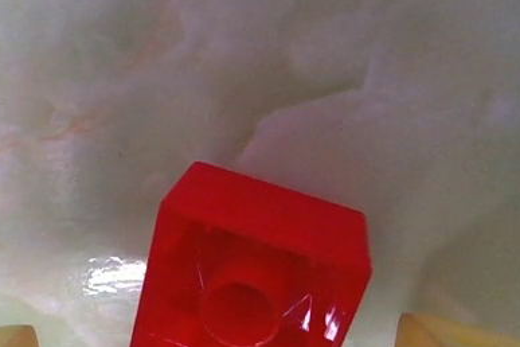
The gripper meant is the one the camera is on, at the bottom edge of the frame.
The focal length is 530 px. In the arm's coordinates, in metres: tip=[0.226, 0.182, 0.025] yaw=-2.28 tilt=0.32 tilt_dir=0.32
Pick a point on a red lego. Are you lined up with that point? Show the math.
Red lego: at (258, 273)
Where the gripper would land: (216, 344)
Error right in the picture ~ 0.009 m
Error up in the picture ~ 0.019 m
Picture right, in the arm's axes = (cos(yaw), sin(yaw)) = (cos(-2.28), sin(-2.28)) = (-0.651, -0.759)
Picture up, in the arm's axes = (-sin(yaw), cos(yaw)) = (0.759, -0.651)
Move = error right * picture right + error up * picture up = 0.009 * (-0.651, -0.759) + 0.019 * (0.759, -0.651) = (0.009, -0.019) m
New position = tip + move = (0.226, 0.182) + (0.009, -0.019) = (0.235, 0.163) m
Length of the move = sqrt(0.009**2 + (-0.019)**2) = 0.021 m
Lined up (within 0.02 m)? 0.021 >= 0.02, so no
